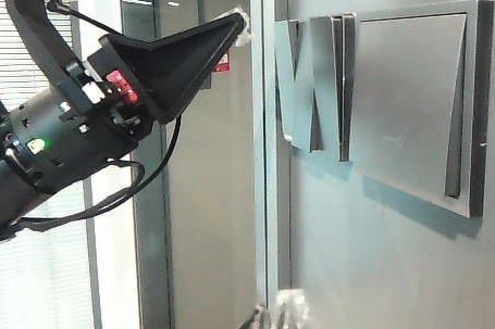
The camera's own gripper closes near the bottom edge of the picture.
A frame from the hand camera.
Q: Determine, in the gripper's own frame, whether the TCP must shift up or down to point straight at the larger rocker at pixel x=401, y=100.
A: down
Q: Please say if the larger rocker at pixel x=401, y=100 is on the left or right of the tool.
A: right
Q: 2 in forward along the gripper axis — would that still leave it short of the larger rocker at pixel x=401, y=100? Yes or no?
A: yes
